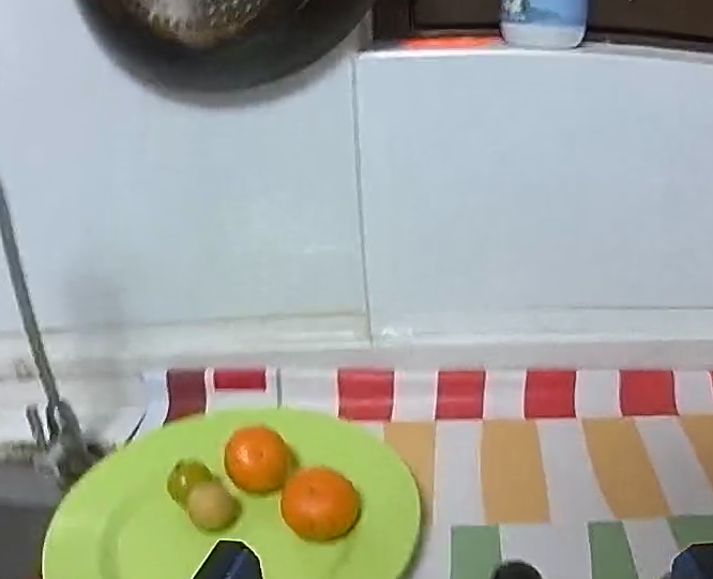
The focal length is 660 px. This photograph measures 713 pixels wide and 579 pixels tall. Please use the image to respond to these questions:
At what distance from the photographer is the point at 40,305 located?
511mm

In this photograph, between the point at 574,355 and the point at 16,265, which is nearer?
the point at 16,265

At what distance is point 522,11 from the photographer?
1.312 feet

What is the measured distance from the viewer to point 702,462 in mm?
369

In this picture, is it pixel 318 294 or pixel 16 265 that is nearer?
pixel 16 265

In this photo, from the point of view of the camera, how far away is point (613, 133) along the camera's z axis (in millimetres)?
412

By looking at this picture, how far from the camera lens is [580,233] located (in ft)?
1.445

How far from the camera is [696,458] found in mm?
375

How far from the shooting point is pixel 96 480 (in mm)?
386

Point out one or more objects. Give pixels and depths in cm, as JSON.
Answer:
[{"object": "green plate", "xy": [110, 563], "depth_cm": 32.9}, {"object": "striped cloth", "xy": [687, 455], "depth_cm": 37.9}]

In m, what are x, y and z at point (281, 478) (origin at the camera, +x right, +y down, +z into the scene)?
(-0.046, 0.110, 0.375)

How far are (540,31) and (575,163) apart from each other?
94 millimetres

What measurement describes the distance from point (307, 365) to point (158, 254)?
14.1 cm

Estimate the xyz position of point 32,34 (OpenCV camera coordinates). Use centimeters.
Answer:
(-24.6, -19.4, 42.5)

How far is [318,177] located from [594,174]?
0.188 m

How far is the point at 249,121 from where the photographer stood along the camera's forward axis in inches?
17.21

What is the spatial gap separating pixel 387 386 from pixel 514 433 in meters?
0.099

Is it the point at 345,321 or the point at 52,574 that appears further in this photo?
the point at 345,321
